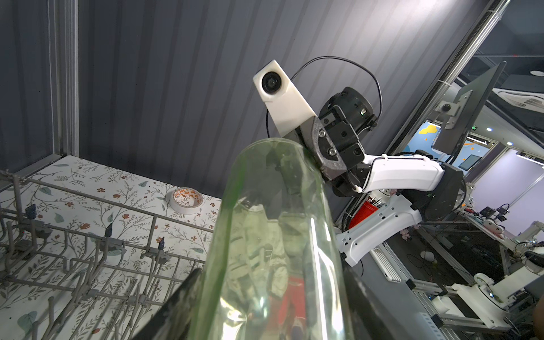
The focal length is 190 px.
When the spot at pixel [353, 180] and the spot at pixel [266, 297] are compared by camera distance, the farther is the spot at pixel [353, 180].
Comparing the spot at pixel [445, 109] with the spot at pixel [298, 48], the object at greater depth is the spot at pixel [445, 109].
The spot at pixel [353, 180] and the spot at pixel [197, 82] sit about 19.1 inches from each other.
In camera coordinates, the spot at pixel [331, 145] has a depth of 8.2 inches.
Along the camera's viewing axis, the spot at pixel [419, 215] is 16.2 inches out.
